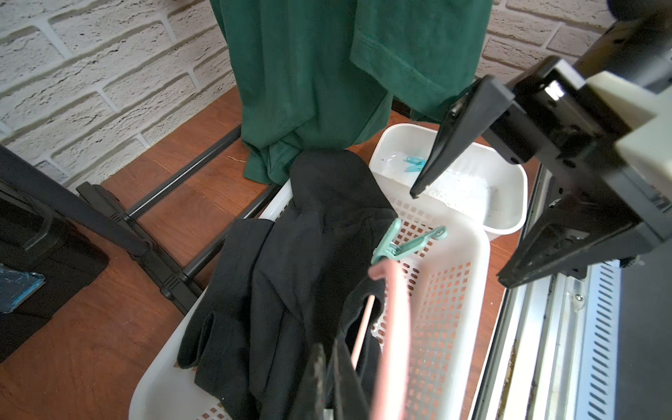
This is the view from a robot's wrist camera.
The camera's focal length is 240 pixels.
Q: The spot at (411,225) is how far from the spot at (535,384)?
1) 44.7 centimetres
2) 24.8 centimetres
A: 2
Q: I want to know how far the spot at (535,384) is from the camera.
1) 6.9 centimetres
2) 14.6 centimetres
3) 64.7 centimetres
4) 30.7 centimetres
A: 4
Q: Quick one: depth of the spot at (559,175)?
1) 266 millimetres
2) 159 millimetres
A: 2
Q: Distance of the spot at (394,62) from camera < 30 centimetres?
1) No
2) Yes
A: 2
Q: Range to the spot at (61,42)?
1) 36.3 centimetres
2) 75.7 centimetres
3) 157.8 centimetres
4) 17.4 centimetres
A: 1
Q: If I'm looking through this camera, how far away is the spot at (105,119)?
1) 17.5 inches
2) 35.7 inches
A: 1
